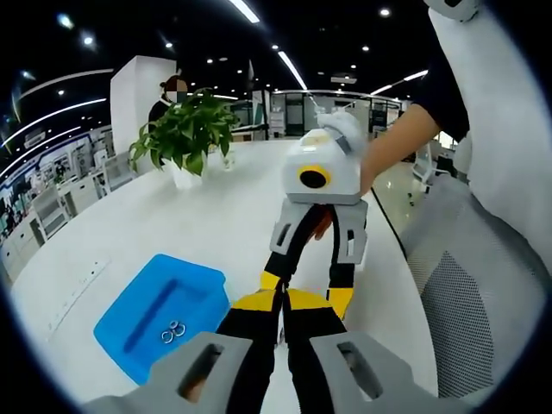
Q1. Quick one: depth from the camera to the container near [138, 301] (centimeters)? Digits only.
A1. 16.3

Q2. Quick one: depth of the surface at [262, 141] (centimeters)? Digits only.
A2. 156.2

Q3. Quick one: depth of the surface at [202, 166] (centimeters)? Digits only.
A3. 51.0

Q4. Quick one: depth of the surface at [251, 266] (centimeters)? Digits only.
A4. 27.4

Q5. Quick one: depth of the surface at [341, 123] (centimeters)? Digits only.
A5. 14.0

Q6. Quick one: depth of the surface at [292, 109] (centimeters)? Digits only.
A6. 514.3

